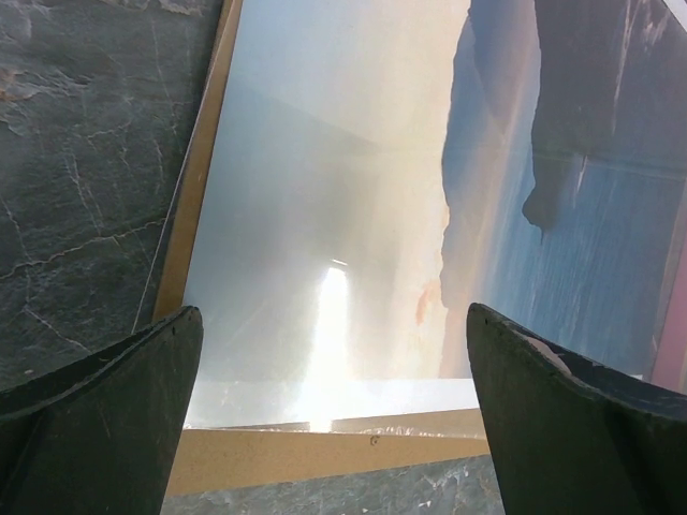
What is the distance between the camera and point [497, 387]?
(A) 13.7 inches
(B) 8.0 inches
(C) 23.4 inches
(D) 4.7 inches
D
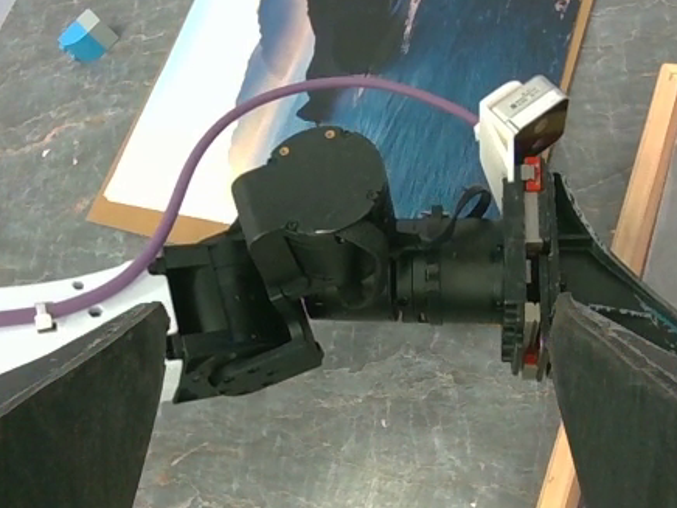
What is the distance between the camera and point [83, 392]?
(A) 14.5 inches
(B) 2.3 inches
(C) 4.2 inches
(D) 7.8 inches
C
